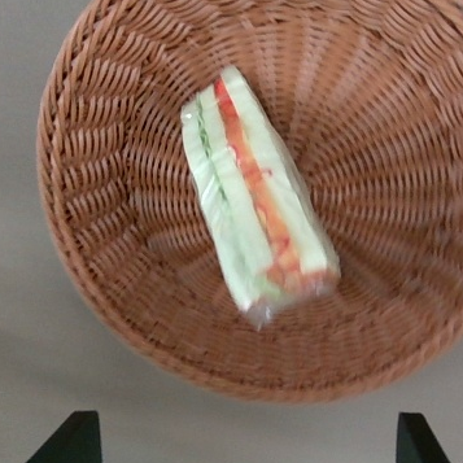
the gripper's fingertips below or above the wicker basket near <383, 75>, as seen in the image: below
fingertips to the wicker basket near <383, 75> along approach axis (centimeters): 16.7
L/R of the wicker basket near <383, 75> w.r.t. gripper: right
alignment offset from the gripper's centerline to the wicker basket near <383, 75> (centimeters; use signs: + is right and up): [7.0, 13.8]
